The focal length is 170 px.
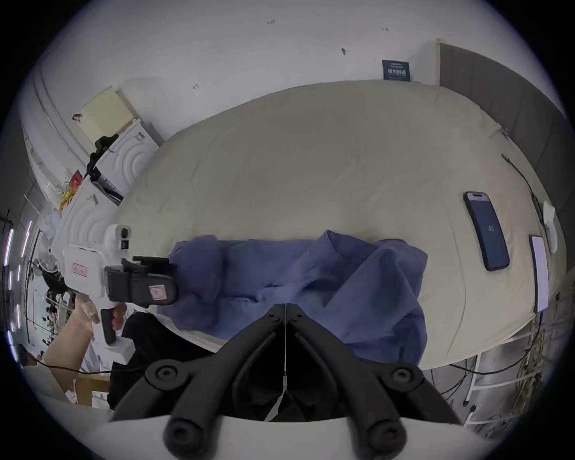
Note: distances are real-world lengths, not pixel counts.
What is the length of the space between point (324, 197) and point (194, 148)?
2.130 feet

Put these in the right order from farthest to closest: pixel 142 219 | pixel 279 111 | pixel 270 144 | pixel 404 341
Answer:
pixel 279 111 → pixel 142 219 → pixel 270 144 → pixel 404 341

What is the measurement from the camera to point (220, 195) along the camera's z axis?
0.373 m

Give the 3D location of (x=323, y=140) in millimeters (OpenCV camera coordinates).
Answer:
(86, -217, 369)

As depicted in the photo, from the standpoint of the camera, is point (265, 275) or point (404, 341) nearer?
point (404, 341)

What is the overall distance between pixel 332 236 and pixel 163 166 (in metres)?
0.896

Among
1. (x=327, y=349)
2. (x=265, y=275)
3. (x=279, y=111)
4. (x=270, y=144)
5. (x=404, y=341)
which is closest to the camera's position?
(x=327, y=349)

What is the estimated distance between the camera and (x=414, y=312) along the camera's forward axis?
0.118 meters

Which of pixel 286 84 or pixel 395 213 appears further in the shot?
pixel 286 84

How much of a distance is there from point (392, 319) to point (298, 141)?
1.358 ft

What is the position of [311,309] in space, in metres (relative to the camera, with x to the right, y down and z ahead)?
(0.022, 0.075, 0.150)

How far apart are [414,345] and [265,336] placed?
15.3 cm

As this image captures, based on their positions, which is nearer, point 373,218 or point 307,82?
point 373,218

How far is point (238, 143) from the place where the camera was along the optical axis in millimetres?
485

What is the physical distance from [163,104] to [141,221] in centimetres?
115.3

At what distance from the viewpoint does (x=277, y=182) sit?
1.101 feet

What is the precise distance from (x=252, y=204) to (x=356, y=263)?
0.228 metres

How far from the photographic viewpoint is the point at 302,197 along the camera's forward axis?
29.8 cm

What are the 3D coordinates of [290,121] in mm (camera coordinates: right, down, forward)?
(8, -347, 473)

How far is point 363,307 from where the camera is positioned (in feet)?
0.430

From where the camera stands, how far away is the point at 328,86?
629 mm

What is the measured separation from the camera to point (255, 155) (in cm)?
41.5

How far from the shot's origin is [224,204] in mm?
352
